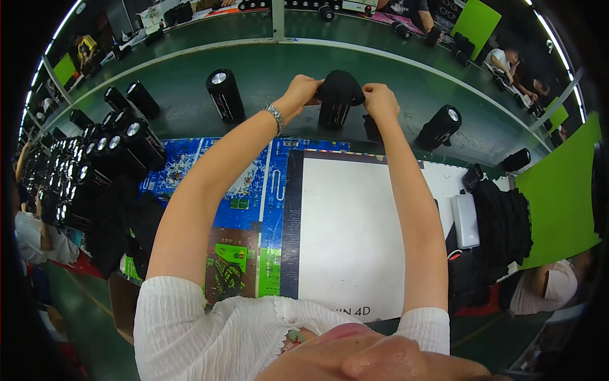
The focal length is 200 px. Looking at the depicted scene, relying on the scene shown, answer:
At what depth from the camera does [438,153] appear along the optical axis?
1.507ft

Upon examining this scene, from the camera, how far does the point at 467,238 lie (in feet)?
1.122

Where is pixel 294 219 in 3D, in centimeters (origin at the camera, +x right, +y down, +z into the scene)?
(-2.9, 6.2, 37.0)

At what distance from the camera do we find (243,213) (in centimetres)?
36.6

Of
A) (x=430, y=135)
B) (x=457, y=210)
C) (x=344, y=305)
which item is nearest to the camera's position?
(x=344, y=305)

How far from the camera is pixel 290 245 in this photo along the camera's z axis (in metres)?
0.351

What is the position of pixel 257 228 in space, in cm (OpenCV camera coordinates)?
(-9.9, 7.9, 35.6)

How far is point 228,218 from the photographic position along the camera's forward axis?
14.11 inches

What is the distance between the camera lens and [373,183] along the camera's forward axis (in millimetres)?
409

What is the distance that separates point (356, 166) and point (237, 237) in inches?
11.38

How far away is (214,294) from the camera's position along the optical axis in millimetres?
294

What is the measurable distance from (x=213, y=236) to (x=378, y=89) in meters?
0.423

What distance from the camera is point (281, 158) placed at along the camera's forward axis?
415 millimetres

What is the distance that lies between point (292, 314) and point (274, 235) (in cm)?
15.3

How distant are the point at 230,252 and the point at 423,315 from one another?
0.335 metres

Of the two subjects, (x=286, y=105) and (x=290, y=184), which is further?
(x=290, y=184)

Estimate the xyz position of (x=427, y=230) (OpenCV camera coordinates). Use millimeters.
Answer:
(178, 67, 250)

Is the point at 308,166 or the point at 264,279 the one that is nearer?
the point at 264,279

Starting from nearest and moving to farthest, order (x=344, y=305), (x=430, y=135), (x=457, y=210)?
(x=344, y=305), (x=457, y=210), (x=430, y=135)

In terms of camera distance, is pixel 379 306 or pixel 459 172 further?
pixel 459 172

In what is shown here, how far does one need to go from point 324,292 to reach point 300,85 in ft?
1.268

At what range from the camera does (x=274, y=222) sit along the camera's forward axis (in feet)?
1.198

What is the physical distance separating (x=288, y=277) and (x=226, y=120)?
0.387 metres
